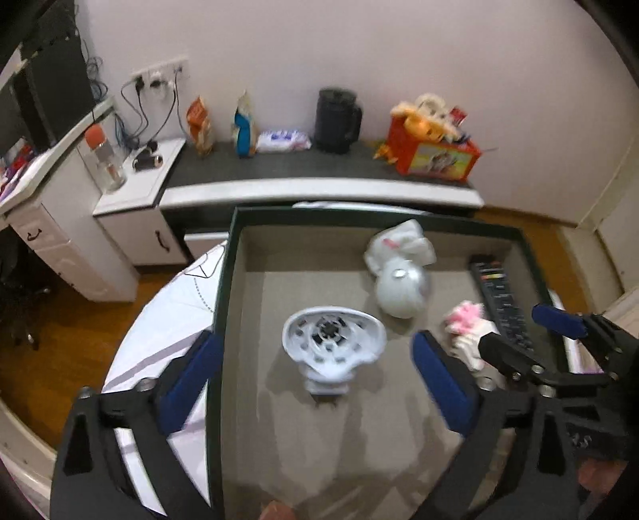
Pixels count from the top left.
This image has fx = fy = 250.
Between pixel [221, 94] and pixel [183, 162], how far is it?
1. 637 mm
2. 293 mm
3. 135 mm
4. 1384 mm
2.
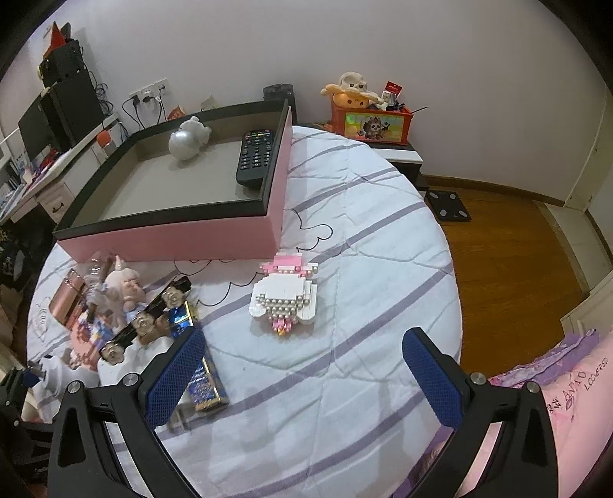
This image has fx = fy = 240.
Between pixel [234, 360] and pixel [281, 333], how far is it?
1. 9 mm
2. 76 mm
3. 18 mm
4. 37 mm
4.
